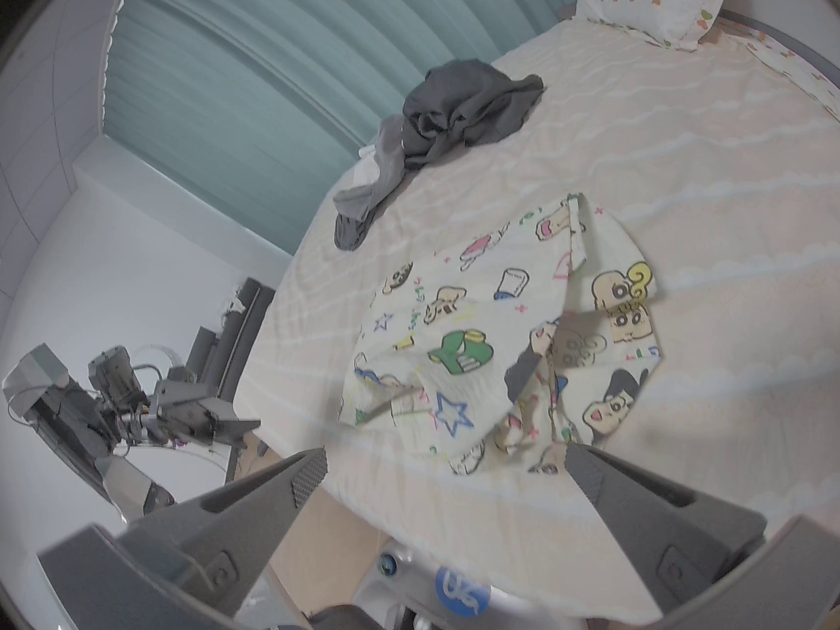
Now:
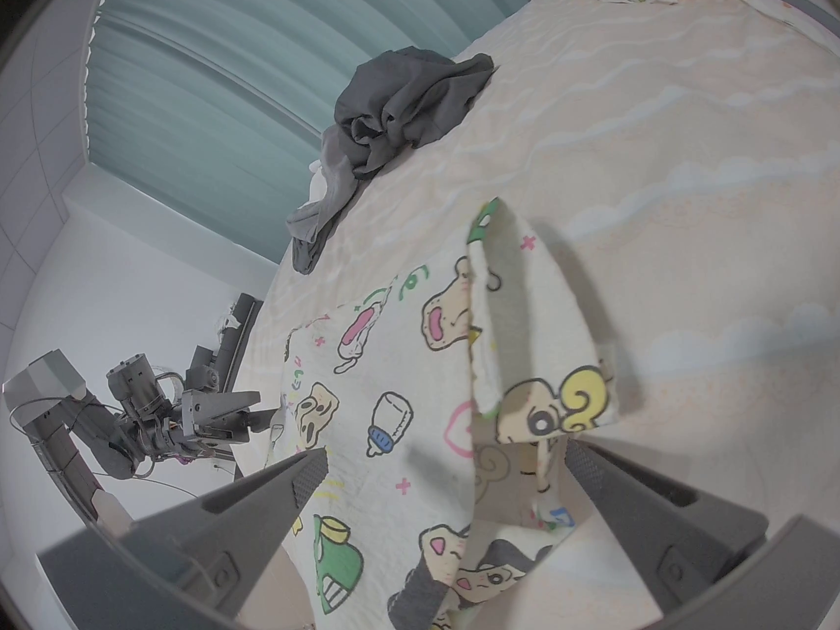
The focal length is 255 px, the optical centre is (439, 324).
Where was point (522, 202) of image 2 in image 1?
[591, 196]
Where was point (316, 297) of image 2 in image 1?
[377, 266]
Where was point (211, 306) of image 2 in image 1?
[215, 288]
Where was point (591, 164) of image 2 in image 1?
[635, 177]
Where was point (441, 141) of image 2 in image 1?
[501, 144]
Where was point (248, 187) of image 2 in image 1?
[266, 172]
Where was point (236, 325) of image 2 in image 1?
[241, 309]
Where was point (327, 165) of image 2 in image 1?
[383, 152]
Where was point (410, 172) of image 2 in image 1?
[472, 166]
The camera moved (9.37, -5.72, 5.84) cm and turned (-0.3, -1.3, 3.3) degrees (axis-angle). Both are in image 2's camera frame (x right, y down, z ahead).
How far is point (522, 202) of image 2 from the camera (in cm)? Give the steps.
Match in image 1: (591, 196)
Lens distortion: too large to triangulate
Depth ≈ 15.2 cm
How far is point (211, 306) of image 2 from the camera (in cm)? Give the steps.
Match in image 1: (215, 288)
Lens distortion: too large to triangulate
Depth ≈ 196.3 cm
